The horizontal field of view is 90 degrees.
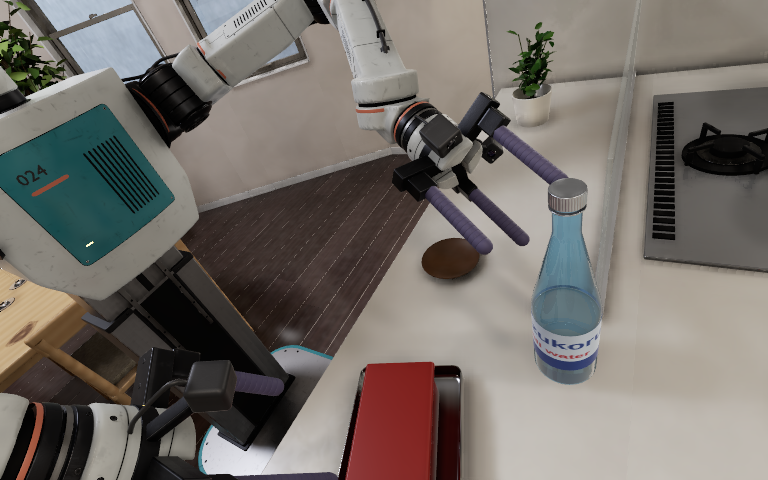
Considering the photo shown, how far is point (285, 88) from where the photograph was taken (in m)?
2.665

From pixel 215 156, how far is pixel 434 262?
105.29 inches

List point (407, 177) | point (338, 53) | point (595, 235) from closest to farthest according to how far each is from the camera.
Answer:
point (407, 177)
point (595, 235)
point (338, 53)

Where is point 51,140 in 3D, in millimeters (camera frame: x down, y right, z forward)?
(-146, -487, 564)

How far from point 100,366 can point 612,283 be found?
1672 mm

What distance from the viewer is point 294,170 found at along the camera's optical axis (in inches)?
120.14

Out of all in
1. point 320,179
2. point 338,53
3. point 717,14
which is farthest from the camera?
point 320,179

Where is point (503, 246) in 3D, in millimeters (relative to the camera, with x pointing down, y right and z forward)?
(12, 224, 722)

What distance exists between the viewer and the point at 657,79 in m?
1.030

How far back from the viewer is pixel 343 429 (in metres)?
0.540

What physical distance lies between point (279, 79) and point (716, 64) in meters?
2.356

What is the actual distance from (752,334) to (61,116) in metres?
0.994

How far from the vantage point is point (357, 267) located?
2116 mm

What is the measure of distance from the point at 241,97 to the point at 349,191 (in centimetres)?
98.7

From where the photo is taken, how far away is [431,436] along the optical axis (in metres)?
0.442

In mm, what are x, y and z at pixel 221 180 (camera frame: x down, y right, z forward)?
(-472, -1289, 3052)

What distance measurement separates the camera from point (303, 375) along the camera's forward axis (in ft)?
4.445

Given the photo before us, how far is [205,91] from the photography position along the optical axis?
2.426 feet

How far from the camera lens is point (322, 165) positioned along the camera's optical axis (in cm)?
304.5

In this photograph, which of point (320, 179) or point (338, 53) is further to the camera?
point (320, 179)

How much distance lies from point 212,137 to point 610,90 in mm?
2614

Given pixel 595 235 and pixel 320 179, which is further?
pixel 320 179

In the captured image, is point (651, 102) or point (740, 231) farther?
point (651, 102)
